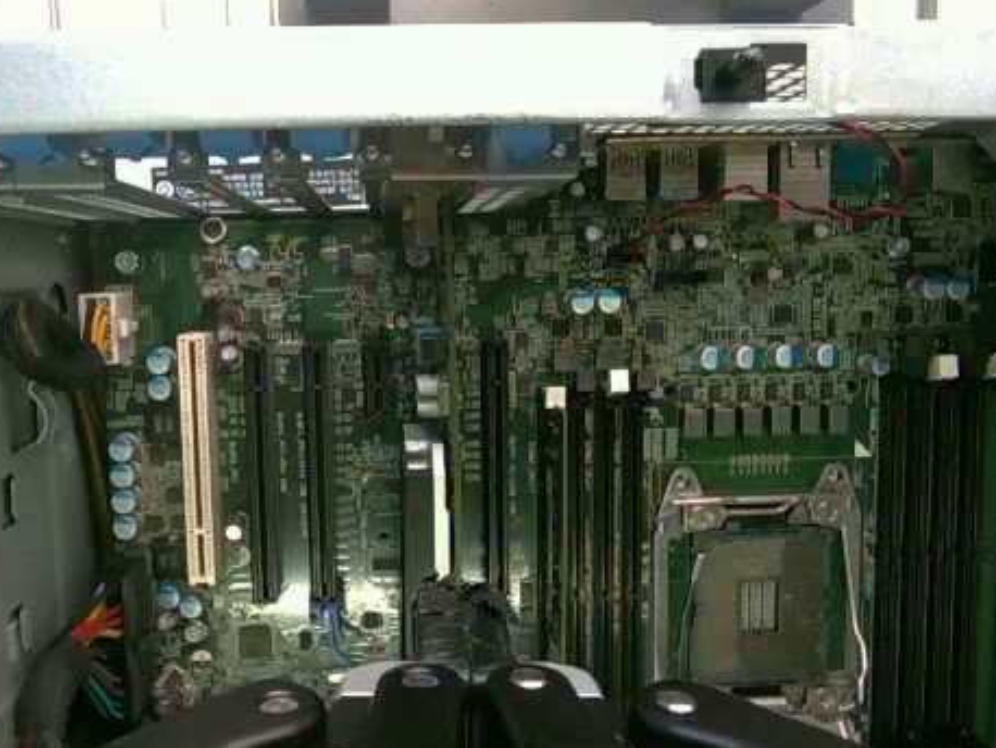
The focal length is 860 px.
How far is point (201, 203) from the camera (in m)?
0.253
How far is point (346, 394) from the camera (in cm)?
30.0
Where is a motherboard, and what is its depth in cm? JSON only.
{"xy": [616, 409], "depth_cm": 30.0}
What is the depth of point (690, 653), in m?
0.311
